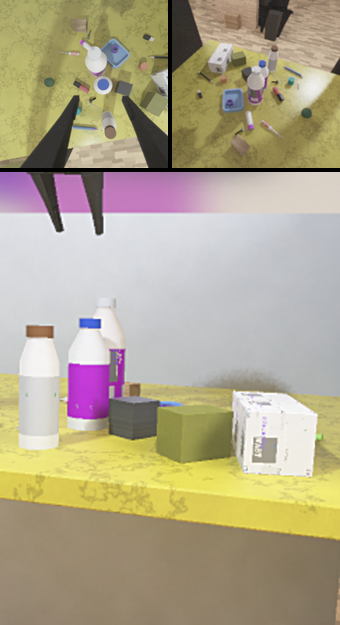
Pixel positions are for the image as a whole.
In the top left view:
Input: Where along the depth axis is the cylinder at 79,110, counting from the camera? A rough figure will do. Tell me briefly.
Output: From where the picture was taken, the cylinder at 79,110 is about 343 mm away.
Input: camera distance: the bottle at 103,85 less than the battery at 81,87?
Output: Yep
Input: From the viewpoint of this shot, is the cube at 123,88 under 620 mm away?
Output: Yep
